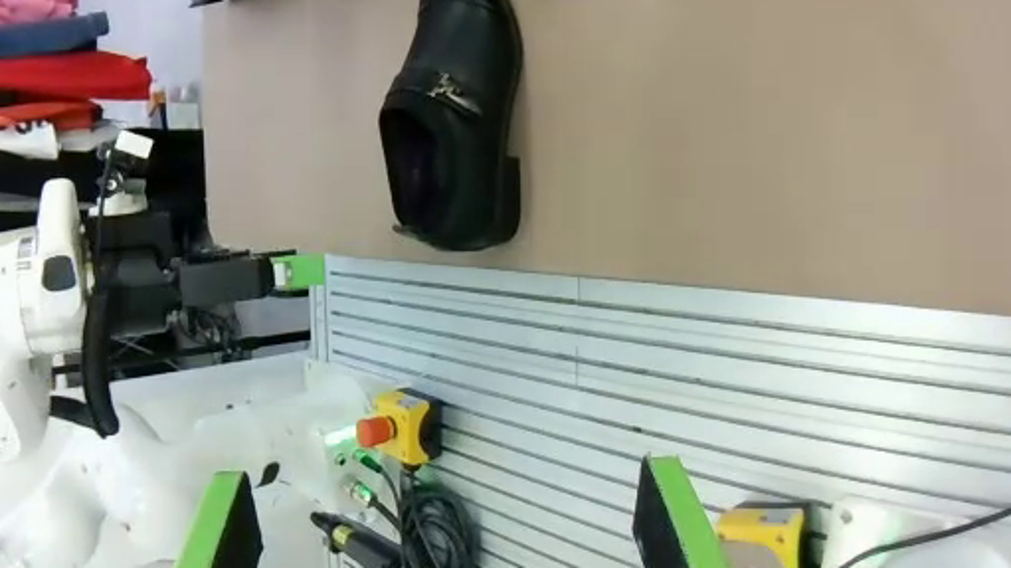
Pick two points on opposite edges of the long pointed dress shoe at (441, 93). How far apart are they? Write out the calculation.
Actual span ~ 10.1 cm
Opposite edges: (389, 93), (515, 94)
Apparent span = sqrt((515 - 389)**2 + (94 - 93)**2) = 126 px
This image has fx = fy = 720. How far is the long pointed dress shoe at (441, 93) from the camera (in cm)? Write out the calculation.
Distance from the camera = focal length * actual span / apparent span = 720 * 10.1 / 126 = 57.7 cm
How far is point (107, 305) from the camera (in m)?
0.455
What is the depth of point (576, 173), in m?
0.550
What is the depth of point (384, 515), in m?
0.949
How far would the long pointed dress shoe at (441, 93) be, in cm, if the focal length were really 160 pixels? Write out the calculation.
Distance from the camera = focal length * actual span / apparent span = 160 * 10.1 / 126 = 12.8 cm
